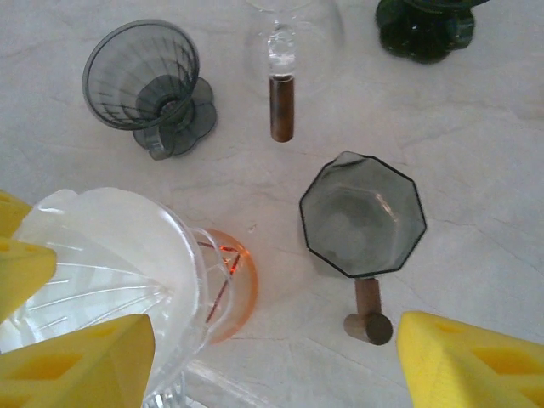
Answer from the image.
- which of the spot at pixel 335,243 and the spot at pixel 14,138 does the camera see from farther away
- The spot at pixel 14,138.
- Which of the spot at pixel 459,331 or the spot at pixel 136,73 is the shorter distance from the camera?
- The spot at pixel 459,331.
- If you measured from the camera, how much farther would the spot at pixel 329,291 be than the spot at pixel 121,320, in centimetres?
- 22.2 centimeters.
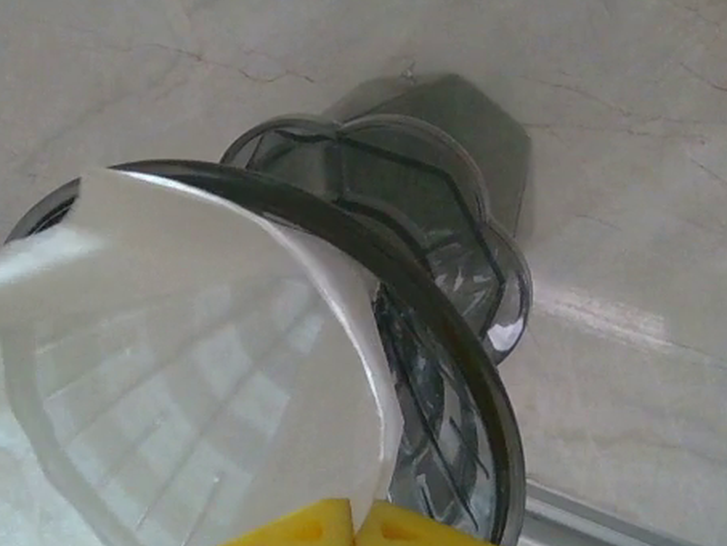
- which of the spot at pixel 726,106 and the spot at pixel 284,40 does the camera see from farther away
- The spot at pixel 284,40.
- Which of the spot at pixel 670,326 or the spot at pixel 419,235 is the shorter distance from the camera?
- The spot at pixel 419,235.
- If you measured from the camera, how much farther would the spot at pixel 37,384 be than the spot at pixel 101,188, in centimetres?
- 2.6 centimeters.
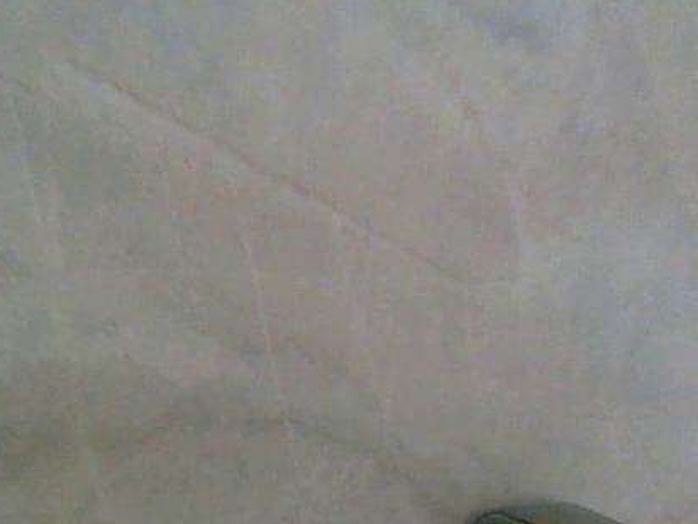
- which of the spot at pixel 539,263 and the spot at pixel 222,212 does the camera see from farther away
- The spot at pixel 539,263.
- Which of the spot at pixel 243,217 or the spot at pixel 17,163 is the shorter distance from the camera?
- The spot at pixel 17,163.
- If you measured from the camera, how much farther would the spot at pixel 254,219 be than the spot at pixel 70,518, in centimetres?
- 2.3 centimeters.
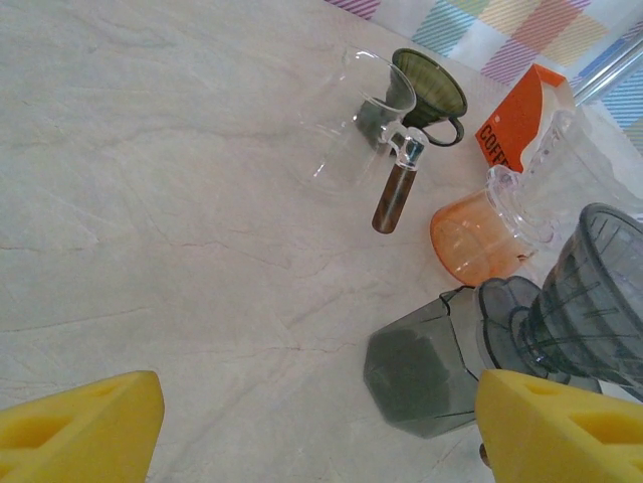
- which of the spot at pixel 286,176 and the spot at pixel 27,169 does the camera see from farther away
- The spot at pixel 286,176.
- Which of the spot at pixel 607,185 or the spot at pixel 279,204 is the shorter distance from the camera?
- The spot at pixel 607,185.
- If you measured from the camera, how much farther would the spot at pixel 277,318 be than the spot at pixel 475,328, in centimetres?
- 6.1 centimeters.
